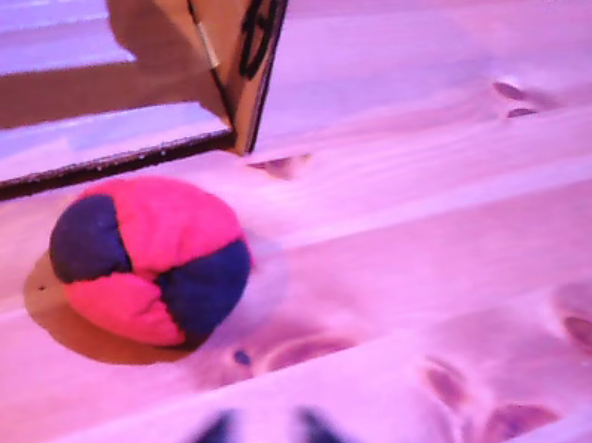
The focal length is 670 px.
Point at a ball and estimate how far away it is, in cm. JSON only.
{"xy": [149, 255], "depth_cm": 18.8}
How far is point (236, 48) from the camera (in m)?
0.257
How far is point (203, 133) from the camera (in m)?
0.270
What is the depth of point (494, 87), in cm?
34.2
